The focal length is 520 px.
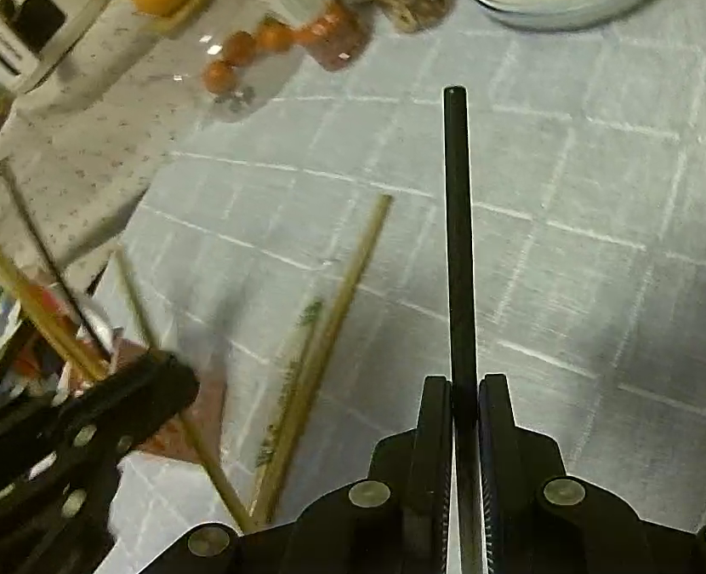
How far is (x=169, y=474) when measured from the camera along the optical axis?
0.39 m

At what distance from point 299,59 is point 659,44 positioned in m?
0.34

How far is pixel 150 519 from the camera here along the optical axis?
0.38 m

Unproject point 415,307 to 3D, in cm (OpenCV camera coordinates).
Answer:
(3.7, 1.2, 30.7)

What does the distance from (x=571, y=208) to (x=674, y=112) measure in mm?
87

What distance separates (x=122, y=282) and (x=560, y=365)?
0.46 meters

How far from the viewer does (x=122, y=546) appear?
39.4 centimetres

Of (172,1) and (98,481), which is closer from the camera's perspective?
(98,481)

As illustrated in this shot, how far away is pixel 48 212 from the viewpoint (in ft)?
2.52

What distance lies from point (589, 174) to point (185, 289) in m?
0.34

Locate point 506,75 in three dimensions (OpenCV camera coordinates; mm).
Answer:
(103, -148, 332)

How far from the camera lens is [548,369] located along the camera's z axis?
0.25 meters

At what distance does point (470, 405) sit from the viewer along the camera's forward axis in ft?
0.38

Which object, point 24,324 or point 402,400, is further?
point 24,324

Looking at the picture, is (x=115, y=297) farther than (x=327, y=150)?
Yes

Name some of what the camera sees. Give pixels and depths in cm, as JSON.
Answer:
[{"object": "black chopstick", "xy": [458, 238], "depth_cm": 13.3}]

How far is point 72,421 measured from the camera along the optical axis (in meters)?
0.16

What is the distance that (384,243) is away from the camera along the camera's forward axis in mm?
339
